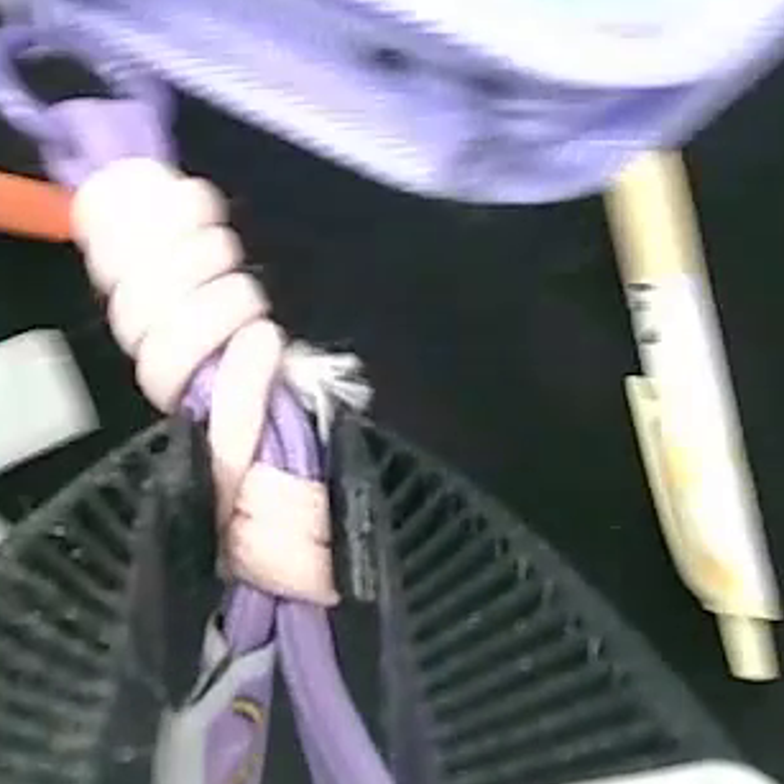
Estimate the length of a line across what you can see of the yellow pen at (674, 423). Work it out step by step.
True size ~ 1.9 cm
Edges: (636, 432), (736, 410)
Size in pixels = sqrt((736 - 636)**2 + (432 - 410)**2) = 102 px
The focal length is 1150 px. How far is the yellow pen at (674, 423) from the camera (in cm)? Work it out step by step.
Distance = focal length * true size / size in pixels = 1150 * 1.9 / 102 = 21.4 cm
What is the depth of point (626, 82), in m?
0.136
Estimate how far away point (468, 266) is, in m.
0.230
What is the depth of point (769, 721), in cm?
21.1
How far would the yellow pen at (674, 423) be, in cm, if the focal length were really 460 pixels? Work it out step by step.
Distance = focal length * true size / size in pixels = 460 * 1.9 / 102 = 8.6 cm
